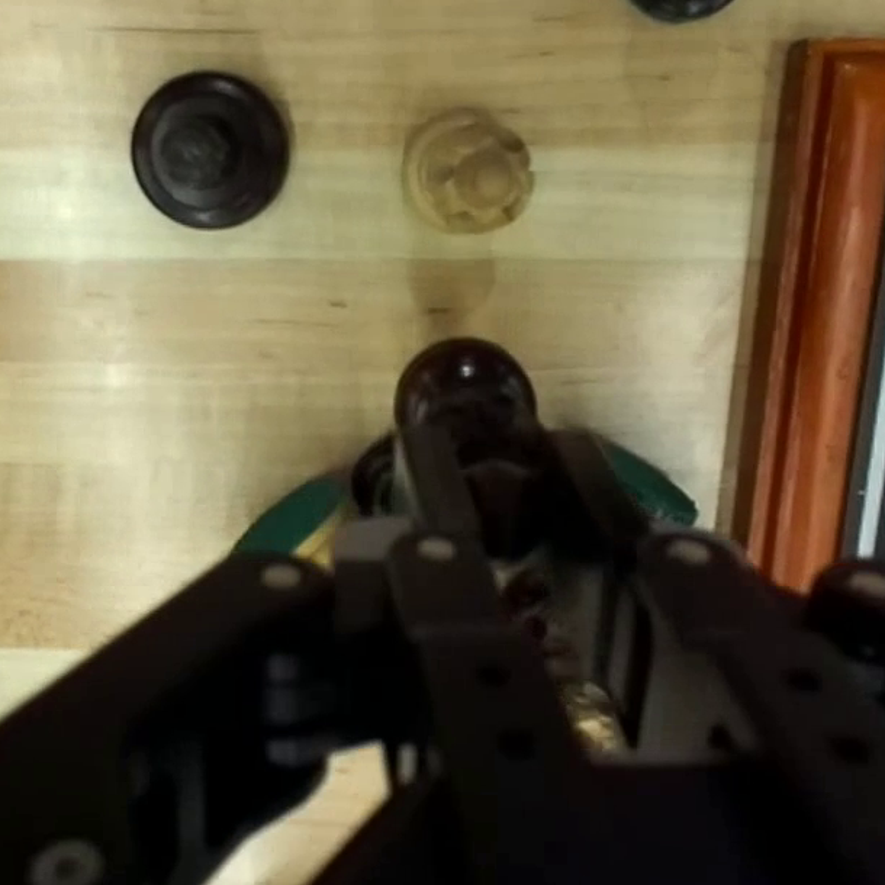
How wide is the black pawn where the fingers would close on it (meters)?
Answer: 0.036
